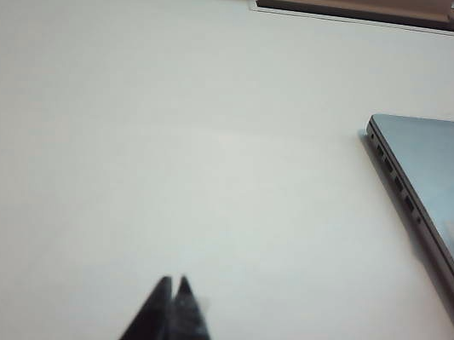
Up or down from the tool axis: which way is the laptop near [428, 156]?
down

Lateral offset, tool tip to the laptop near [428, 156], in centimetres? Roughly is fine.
19 centimetres to the right

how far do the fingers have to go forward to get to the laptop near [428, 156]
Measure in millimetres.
approx. 212 millimetres

